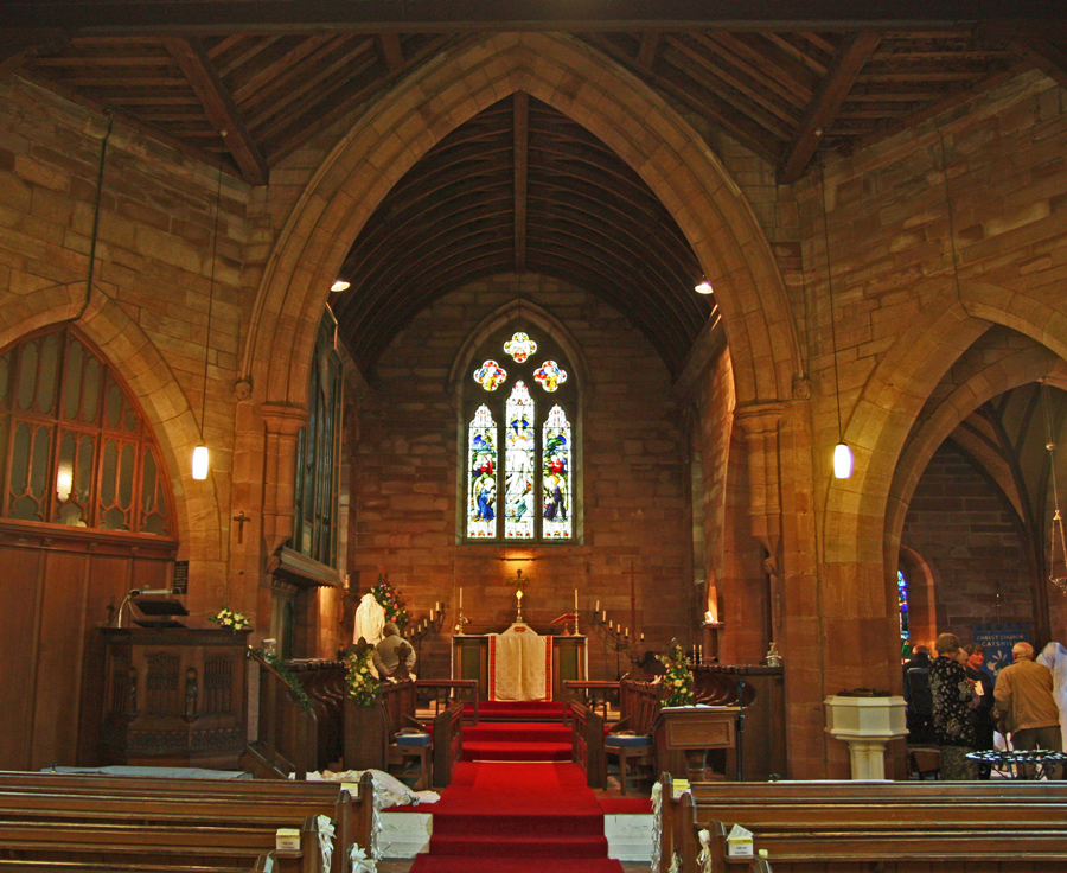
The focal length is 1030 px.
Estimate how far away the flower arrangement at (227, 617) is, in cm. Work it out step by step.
Endpoints: (214, 613), (252, 629)
Real span ≈ 30.5 cm
Span in the image = √((252 - 214)² + (629 - 613)²) = 41 px
Depth = focal length × real span / span in the image = 1030 × 30.5 / 41 = 766.2 cm
